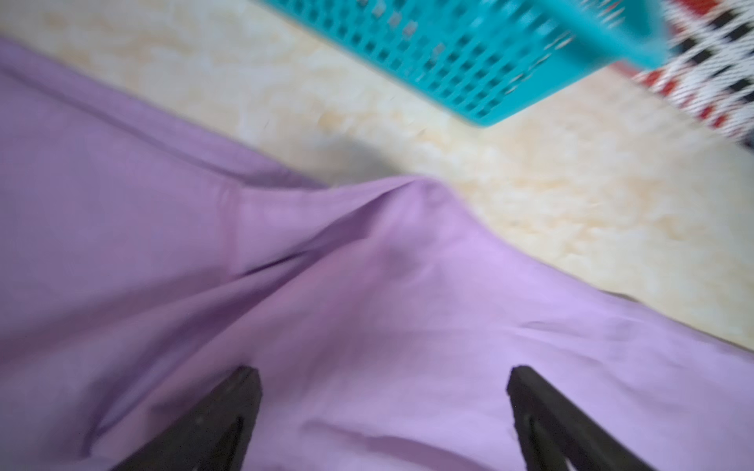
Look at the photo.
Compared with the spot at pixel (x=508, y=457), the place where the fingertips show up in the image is higher.
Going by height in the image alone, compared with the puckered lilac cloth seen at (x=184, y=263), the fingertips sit lower.
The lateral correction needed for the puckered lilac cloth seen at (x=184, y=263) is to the left.
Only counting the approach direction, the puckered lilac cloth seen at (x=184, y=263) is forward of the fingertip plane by 5 centimetres.
